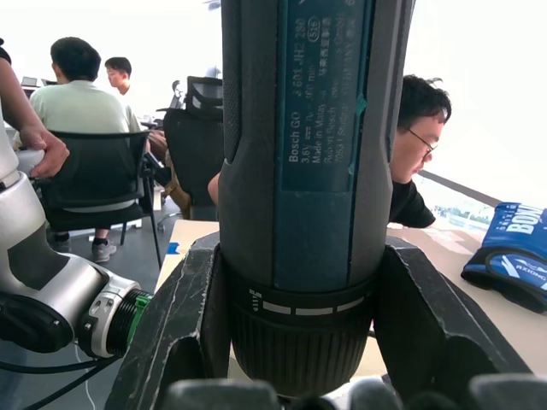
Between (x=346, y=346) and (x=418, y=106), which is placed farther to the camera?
(x=418, y=106)

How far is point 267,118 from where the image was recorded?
0.199 feet

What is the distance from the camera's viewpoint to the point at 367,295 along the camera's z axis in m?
0.076

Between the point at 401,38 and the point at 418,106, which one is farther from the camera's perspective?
the point at 418,106

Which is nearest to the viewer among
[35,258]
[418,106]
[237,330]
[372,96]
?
[372,96]

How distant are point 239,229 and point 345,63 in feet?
0.122

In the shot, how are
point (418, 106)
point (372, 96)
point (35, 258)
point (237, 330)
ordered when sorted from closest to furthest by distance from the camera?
point (372, 96)
point (237, 330)
point (35, 258)
point (418, 106)

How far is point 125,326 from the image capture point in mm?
278

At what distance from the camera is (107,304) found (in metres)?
0.281

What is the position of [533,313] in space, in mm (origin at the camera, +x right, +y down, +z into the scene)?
(390, 168, 504)

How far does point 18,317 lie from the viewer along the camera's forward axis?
0.253 m

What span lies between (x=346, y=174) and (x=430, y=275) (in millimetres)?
27

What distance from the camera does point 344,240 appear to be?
0.066m

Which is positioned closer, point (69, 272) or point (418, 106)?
point (69, 272)

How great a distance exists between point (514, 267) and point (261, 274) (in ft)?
2.001

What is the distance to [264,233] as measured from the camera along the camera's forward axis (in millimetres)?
67

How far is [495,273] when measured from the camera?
53.3cm

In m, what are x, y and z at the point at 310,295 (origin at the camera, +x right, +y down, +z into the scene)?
(0.007, 0.019, 0.069)

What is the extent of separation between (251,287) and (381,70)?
0.050 metres

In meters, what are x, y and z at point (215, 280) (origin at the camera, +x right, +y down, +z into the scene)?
(-0.012, 0.016, 0.069)

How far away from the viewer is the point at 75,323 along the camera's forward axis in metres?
0.272
